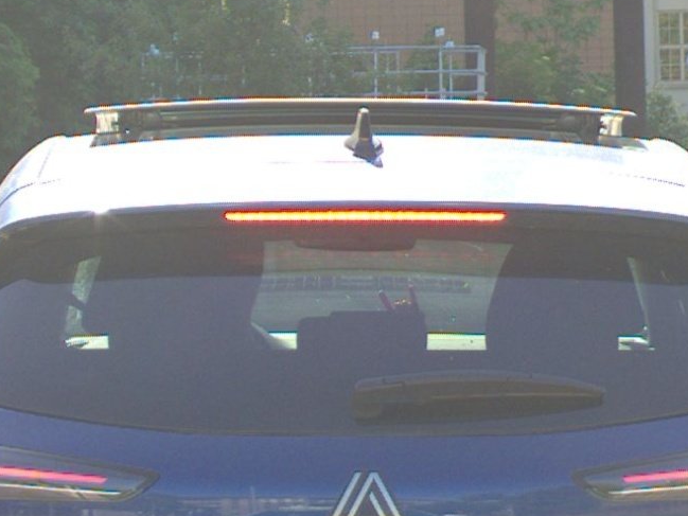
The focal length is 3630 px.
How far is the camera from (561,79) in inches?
2506

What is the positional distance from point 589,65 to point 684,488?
205 feet

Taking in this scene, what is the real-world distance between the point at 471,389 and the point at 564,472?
0.20 metres

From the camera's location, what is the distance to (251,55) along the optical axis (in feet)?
136

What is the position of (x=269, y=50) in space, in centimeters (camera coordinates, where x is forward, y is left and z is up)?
(4106, 84, 233)

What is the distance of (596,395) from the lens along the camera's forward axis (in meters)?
5.13

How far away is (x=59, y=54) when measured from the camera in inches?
2157

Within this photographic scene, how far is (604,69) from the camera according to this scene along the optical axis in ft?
209

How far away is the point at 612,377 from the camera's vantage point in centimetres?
493

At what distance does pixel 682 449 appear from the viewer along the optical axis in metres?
5.00

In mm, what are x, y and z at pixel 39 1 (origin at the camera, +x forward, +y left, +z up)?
(61504, 5129, 4295)

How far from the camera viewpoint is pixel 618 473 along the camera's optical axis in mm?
4935

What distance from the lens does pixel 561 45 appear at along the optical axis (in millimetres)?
63701

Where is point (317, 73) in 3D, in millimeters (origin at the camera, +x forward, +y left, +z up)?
(41046, 301, 2071)
